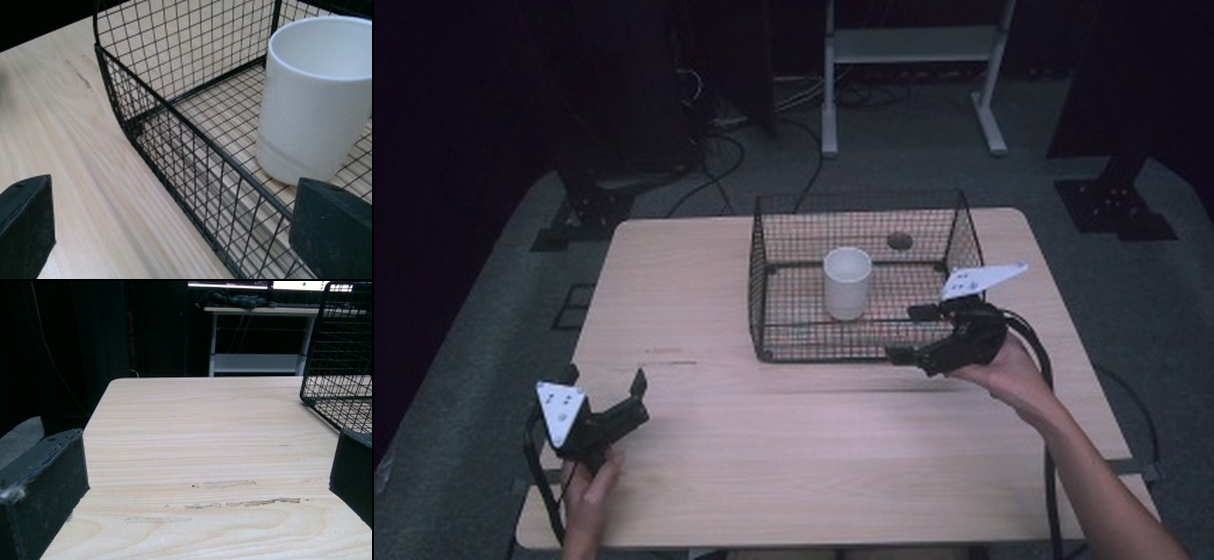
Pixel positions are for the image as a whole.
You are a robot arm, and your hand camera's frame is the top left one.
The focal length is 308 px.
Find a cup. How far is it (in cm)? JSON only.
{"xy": [321, 99], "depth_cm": 17.4}
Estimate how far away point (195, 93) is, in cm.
34.9
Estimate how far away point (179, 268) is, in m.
0.226
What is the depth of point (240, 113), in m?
0.316
